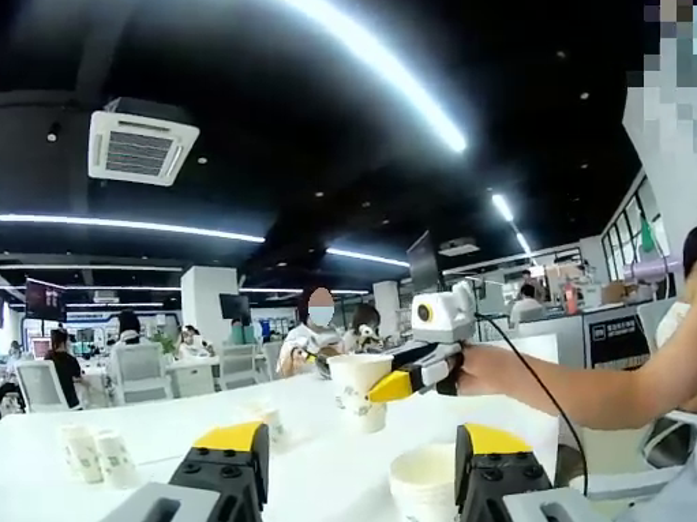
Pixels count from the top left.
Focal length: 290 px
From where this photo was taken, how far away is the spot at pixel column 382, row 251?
5.94 metres.

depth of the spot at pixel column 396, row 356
0.34 metres.

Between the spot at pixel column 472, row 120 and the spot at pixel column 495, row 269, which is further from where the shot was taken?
The spot at pixel column 495, row 269.

